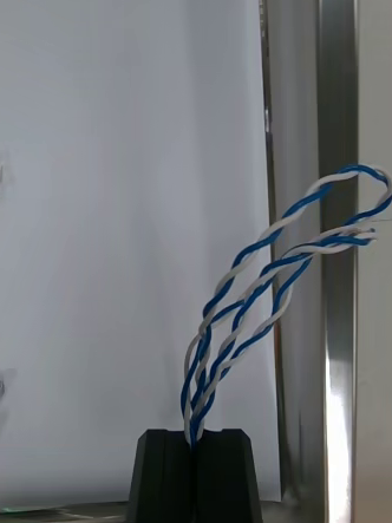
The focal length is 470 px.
Q1. What is the true 3D distance from point (128, 165) to the metal tray located at (336, 136)?
(a) 14.1 cm
(b) 7.3 cm
A1. (b)

Q2. camera to the metal tray located at (336, 136) distance pls
(a) 9.5 cm
(b) 6.6 cm
(c) 19.2 cm
(d) 13.5 cm
A2. (d)

Q3. What is the true 3D distance from point (4, 277) to point (387, 79)?
(a) 7.7 cm
(b) 15.9 cm
A3. (b)

Q4. Estimate depth: point (128, 165).
(a) 10.8 cm
(b) 16.6 cm
(c) 39.2 cm
(d) 25.5 cm
A4. (b)

Q5. How far off is point (119, 387) from whoever took this picture?
(a) 42.6 cm
(b) 9.1 cm
(c) 19.7 cm
A5. (c)

